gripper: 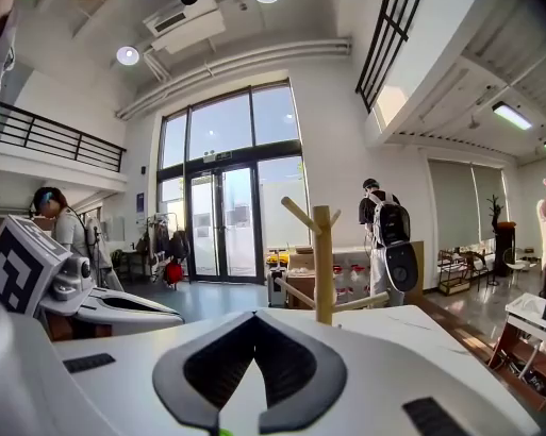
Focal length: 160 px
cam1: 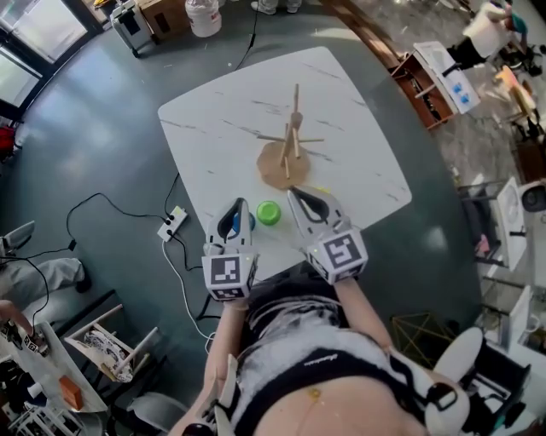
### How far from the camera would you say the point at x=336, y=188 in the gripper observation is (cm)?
261

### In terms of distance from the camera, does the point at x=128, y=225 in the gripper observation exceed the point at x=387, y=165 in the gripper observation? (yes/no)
yes

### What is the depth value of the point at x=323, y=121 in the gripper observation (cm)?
271

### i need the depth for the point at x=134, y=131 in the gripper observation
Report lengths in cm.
332

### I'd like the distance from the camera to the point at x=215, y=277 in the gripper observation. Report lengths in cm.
307

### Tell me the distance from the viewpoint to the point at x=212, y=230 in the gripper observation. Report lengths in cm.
313

